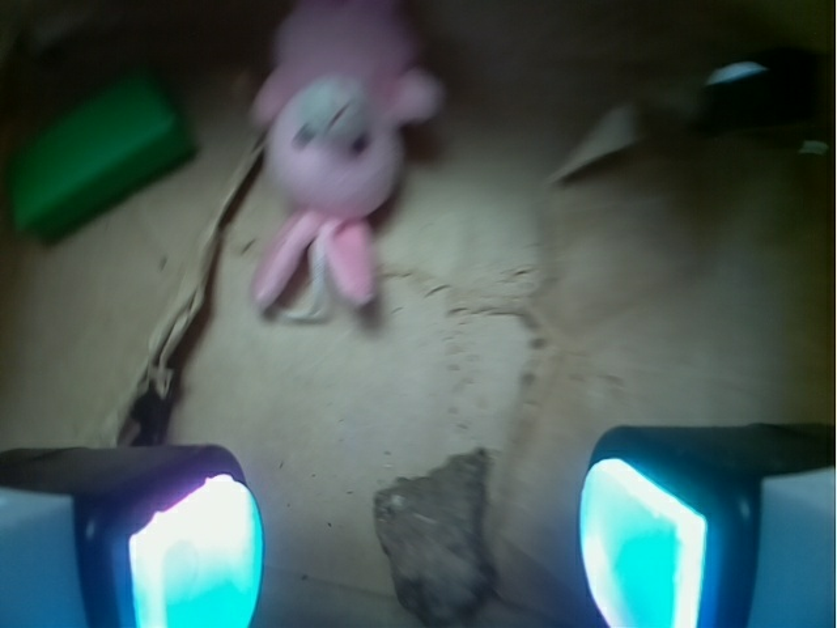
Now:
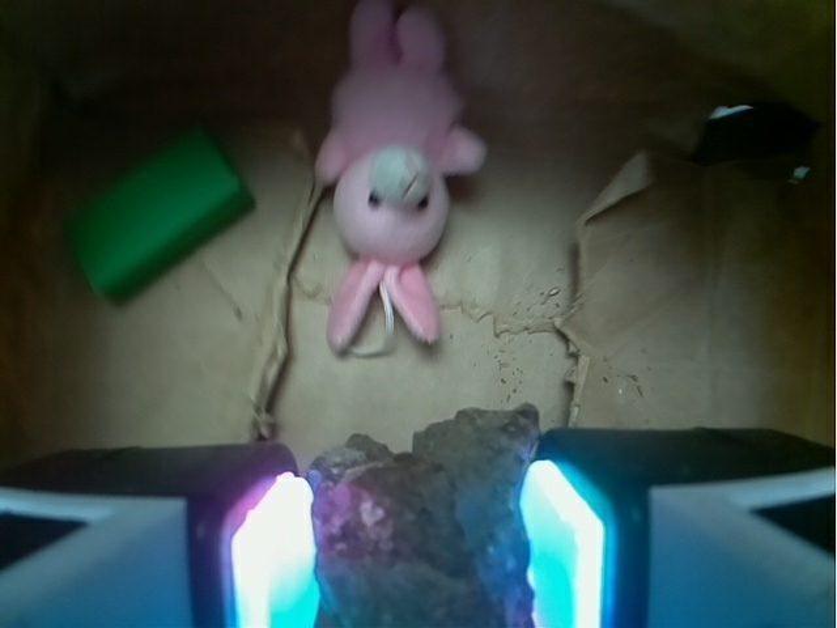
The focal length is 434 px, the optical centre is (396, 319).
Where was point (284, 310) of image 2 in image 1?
[209, 262]
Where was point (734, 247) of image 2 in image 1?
[743, 230]
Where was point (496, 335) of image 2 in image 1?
[450, 313]
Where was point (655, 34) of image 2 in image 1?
out of view
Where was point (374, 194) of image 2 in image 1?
[305, 130]
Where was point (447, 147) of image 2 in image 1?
[399, 88]
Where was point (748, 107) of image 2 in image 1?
[758, 68]
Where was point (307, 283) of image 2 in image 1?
[243, 237]
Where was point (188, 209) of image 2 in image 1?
[123, 145]
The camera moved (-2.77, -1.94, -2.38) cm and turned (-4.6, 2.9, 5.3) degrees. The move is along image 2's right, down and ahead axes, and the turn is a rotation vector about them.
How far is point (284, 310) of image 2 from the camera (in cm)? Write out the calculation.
In image 1: (209, 262)
Lens distortion: small
With the camera's turn undone = (209, 262) rotated by (4.6, -2.9, -5.3) degrees = (173, 244)
Shift in x = 173 - 284 = -111 px
Pixels from centre = 173 - 396 = -223 px
Depth = (focal length × move right - pixels from centre × move ahead) / shift = (434 × (-2.77) - (-223) × (-2.38)) / (-111) = (-1202.18 - 530.74) / (-111) = -1732.92 / (-111) = 15.6 cm
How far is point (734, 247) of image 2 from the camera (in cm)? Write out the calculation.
In image 1: (743, 230)
Lens distortion: too large to triangulate
Depth by eye ≈ 14.6 cm
